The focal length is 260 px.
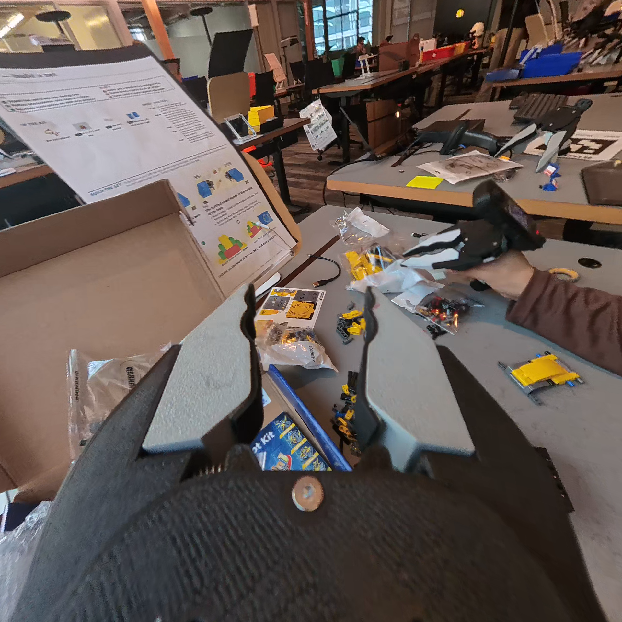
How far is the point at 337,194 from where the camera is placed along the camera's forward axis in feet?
8.914

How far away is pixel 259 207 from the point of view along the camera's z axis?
21.18 inches

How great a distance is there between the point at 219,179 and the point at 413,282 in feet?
1.347

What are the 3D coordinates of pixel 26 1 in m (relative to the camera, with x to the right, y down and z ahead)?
(-4.592, -4.989, 4.210)

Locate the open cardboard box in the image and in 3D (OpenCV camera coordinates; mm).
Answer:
[101,286], at (-267, -31, 332)

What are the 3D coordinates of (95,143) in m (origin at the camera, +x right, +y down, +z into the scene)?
(-0.318, -0.246, 0.384)

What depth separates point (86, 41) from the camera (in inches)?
192.53

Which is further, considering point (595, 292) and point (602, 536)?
point (595, 292)

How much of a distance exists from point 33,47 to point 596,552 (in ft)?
23.352

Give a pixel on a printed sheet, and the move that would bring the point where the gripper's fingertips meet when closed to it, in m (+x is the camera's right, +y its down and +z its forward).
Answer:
[291, 306], offset (-0.042, 0.006, 0.395)

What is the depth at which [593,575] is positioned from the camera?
23.2cm

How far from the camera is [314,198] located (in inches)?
107.95

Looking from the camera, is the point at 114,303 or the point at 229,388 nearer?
the point at 229,388

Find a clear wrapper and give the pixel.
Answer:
[98,377]

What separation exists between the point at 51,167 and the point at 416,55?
449.5cm

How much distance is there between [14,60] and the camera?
0.367 metres

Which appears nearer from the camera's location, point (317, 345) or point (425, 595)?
point (425, 595)

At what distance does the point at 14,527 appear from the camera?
0.274 m

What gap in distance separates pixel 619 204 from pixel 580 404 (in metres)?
0.447

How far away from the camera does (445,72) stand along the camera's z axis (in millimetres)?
4057
